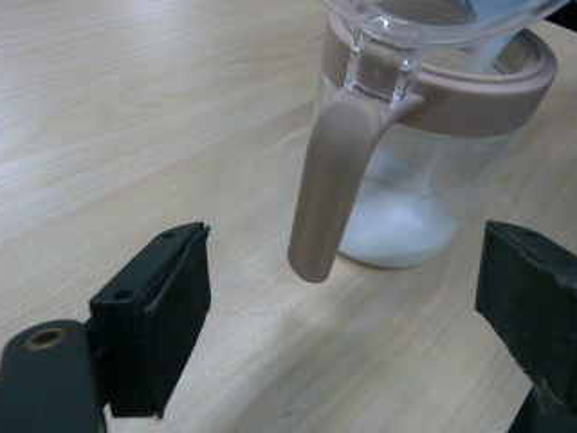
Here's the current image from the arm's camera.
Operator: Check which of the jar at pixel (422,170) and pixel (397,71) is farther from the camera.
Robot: jar at pixel (422,170)
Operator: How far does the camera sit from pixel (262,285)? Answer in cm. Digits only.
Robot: 16.8
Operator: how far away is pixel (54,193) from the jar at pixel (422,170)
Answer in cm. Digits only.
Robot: 16.8
